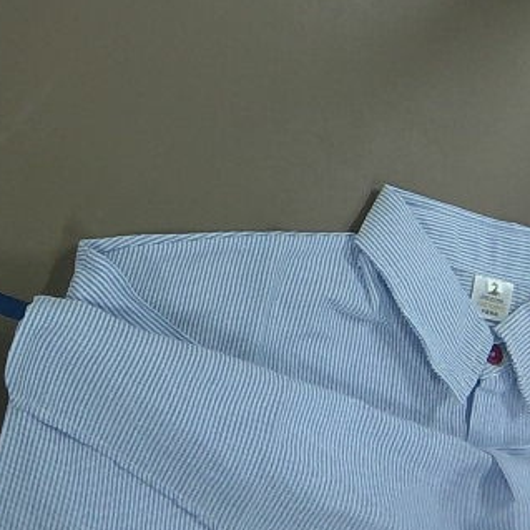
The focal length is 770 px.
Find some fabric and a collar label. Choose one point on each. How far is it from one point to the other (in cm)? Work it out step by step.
Fabric: pixel (278, 396), depth ≈ 41.1 cm
Collar label: pixel (490, 293), depth ≈ 45.7 cm
Offset across the image ≈ 14.1 cm
Depth offset = 45.7 − 41.1 = 4.6 cm
Total distance = √(offset across the image² + depth offset²) = √(14.1² + 4.6²) = 14.8 cm
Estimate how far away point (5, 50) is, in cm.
41.7
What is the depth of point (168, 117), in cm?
43.2
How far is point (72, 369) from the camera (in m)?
0.375
